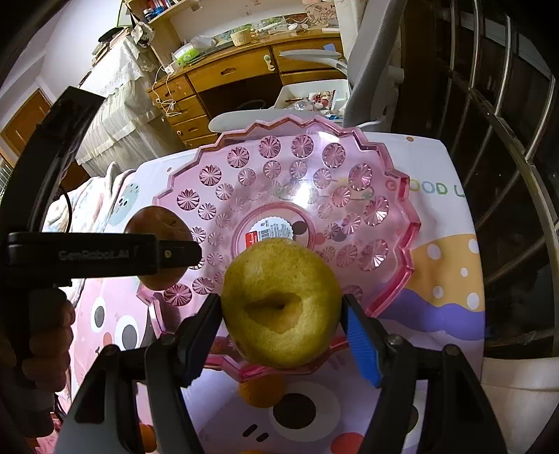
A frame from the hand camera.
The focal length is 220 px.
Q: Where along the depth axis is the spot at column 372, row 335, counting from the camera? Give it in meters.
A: 0.076
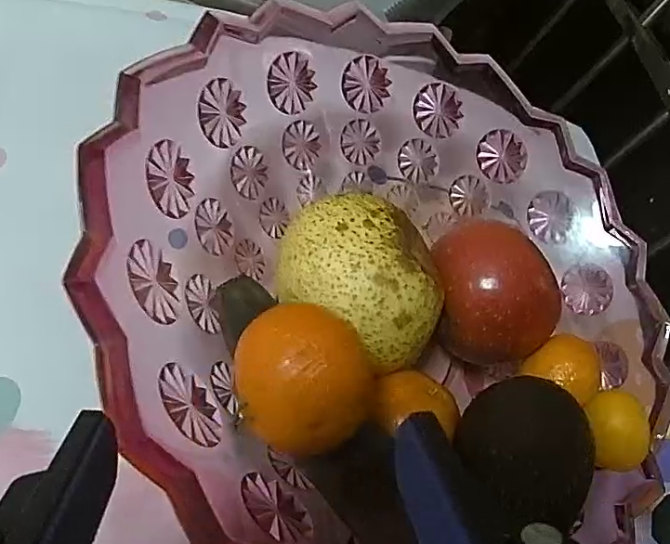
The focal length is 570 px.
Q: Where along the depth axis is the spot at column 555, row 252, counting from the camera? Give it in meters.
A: 0.298
